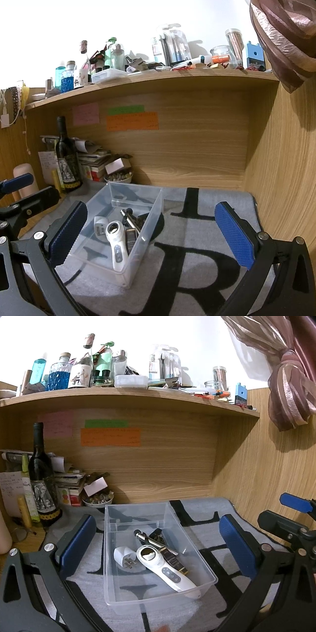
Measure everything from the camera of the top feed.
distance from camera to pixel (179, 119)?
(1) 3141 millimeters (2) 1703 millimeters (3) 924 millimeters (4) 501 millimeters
(4)
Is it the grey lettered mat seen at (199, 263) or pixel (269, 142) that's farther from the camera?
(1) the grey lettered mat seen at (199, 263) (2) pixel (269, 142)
(2)
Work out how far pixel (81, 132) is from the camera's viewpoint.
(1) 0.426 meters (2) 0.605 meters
(2)
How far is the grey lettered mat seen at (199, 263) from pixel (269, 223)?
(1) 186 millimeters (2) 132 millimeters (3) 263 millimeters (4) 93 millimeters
(1)
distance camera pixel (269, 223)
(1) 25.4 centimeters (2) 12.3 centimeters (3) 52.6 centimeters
(1)
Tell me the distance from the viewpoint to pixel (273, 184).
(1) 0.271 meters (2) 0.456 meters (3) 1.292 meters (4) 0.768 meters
(1)
